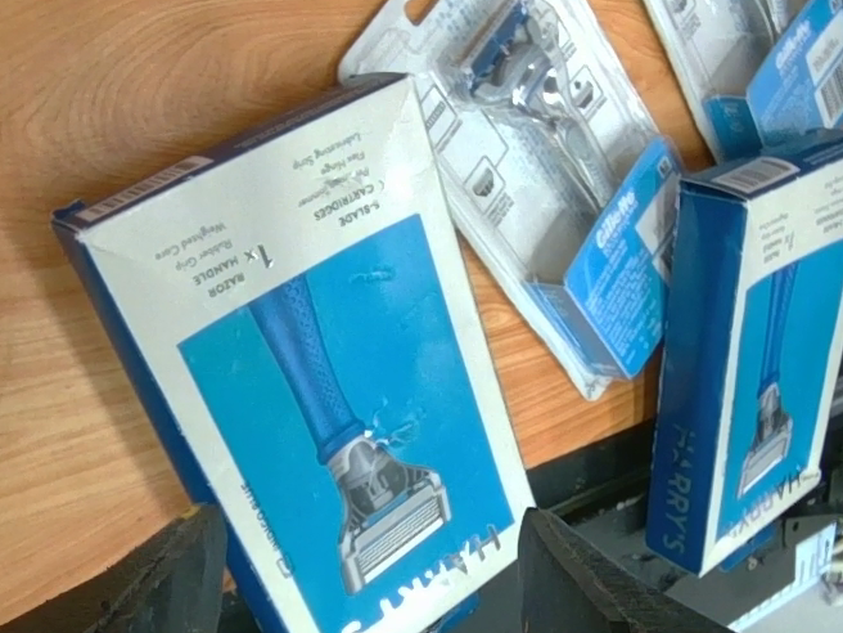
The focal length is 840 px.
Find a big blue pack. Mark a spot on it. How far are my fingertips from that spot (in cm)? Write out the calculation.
Where the fingertips would meet: at (372, 528), depth ≈ 14.9 cm
Big blue pack: at (772, 209), depth ≈ 33.0 cm
Forward = object depth - fingertip depth = 33.0 - 14.9 = 18.1 cm
Right of the fingertips ≈ 15.8 cm
Down from the fingertips ≈ -10.3 cm
Distance = sqrt(forward^2 + right^2 + down^2) = sqrt(18.1^2 + 15.8^2 + (-10.3)^2) = 26.1 cm
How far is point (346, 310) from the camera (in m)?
0.267
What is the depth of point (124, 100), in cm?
24.5
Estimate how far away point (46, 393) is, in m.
0.256
